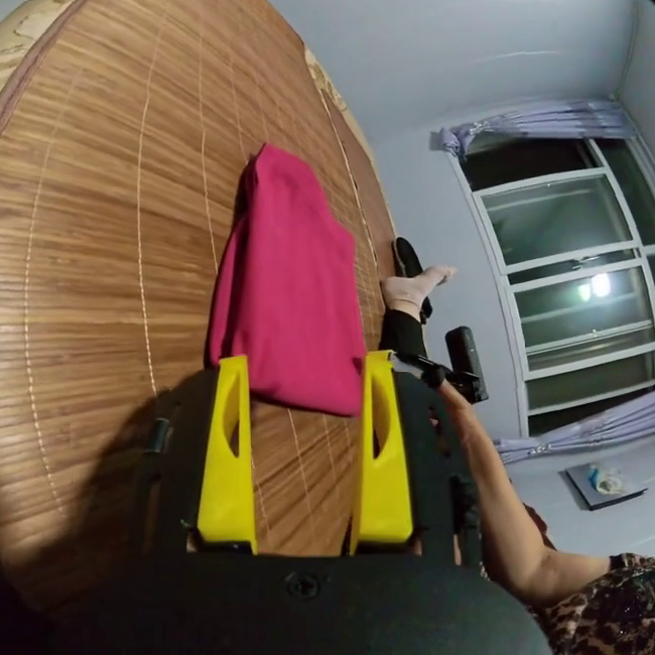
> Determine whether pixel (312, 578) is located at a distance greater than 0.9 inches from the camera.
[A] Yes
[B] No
A
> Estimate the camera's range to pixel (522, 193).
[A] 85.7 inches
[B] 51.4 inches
A
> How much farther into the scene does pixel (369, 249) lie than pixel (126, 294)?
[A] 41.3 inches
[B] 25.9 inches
B
